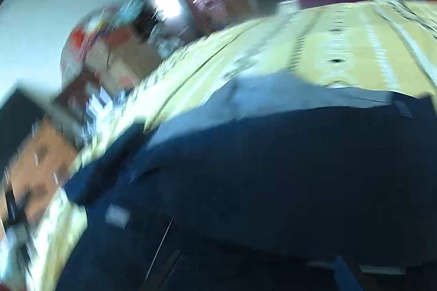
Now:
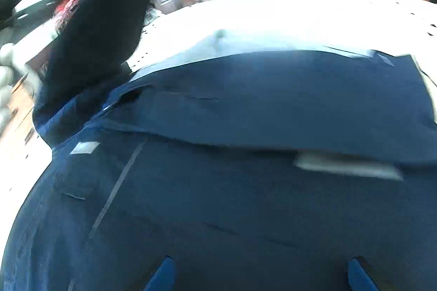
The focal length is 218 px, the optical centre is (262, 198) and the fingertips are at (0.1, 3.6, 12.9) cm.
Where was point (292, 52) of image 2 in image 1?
[308, 113]
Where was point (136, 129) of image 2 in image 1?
[161, 211]
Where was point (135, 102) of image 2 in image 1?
[156, 177]
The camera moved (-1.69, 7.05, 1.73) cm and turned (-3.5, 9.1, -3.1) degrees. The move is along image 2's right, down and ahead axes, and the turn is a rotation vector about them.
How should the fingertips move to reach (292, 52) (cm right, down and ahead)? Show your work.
In image 1: (308, 113)
Lens distortion: too large to triangulate
Depth by eye ≈ 21.7 cm
Right of the camera ≈ 3.6 cm
Down from the camera ≈ -17.5 cm
Offset = (right, down, depth) − fingertips = (3.6, -17.5, 21.7) − (0.1, 3.6, 12.9) = (3.5, -21.1, 8.8) cm
Would closing now pinch that exact spot? no
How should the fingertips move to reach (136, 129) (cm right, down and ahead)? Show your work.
In image 1: (161, 211)
Lens distortion: too large to triangulate
Depth by eye ≈ 20.3 cm
Right of the camera ≈ -13.9 cm
Down from the camera ≈ -7.6 cm
Offset = (right, down, depth) − fingertips = (-13.9, -7.6, 20.3) − (0.1, 3.6, 12.9) = (-14.0, -11.2, 7.4) cm
Would closing now pinch that exact spot? no
